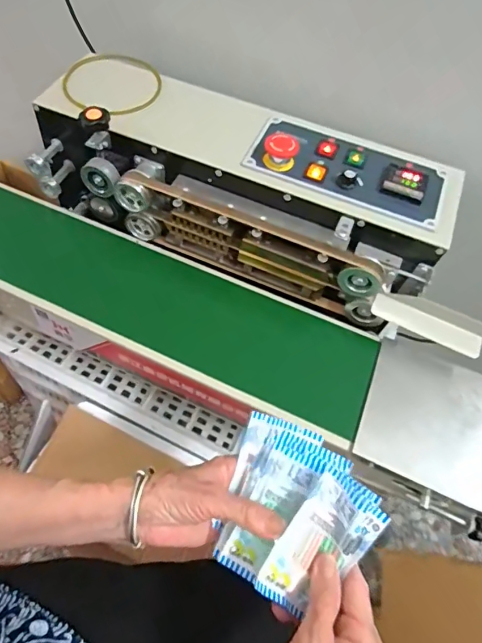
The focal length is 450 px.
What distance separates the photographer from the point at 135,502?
1.183ft

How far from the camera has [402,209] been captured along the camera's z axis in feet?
1.758

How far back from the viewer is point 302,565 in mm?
350

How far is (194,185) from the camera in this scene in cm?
55.4

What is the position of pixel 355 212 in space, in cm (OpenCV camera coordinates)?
(12.7, -12.5, 52.5)

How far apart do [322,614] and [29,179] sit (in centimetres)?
89.9

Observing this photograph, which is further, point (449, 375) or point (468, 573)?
point (449, 375)

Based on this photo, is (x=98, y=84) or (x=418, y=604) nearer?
(x=418, y=604)

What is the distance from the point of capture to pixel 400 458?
1.683 ft

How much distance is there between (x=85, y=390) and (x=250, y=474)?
0.358 meters

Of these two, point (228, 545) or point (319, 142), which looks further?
point (319, 142)

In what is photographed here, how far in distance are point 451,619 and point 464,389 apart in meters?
0.234

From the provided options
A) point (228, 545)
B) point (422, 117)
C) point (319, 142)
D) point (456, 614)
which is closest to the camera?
point (228, 545)

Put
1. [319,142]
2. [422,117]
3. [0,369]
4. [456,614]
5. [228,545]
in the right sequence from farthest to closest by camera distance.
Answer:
[0,369] > [422,117] > [319,142] > [456,614] > [228,545]

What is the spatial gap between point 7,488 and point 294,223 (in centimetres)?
40.0

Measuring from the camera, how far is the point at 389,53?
0.576 m

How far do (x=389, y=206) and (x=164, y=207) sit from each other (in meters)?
0.285

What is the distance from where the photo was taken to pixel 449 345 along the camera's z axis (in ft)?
1.807

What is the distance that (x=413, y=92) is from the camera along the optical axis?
618mm

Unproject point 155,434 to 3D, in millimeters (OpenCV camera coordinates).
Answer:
(-124, 159, 639)

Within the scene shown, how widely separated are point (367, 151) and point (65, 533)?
0.529 metres

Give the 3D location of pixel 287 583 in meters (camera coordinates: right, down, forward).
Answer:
(0.031, 0.189, 0.344)

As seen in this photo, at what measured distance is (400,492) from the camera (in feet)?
1.699
